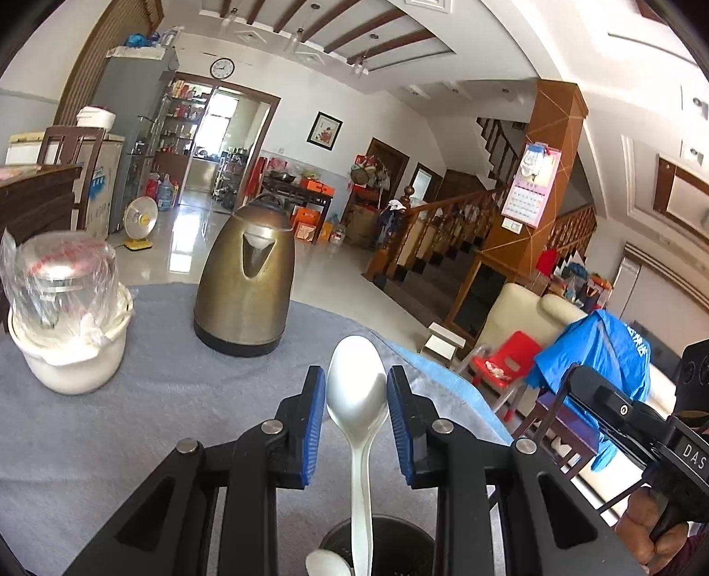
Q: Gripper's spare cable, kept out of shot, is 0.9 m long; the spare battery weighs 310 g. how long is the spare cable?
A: 0.9 m
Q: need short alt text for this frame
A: Gripper holding a white spoon over a table in a home
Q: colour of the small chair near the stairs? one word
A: Red
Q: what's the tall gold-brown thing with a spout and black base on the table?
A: It's a kettle.
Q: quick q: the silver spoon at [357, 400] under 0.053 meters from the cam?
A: nope
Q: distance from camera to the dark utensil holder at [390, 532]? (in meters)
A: about 0.14 meters
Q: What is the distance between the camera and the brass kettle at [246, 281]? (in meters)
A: about 0.36 meters
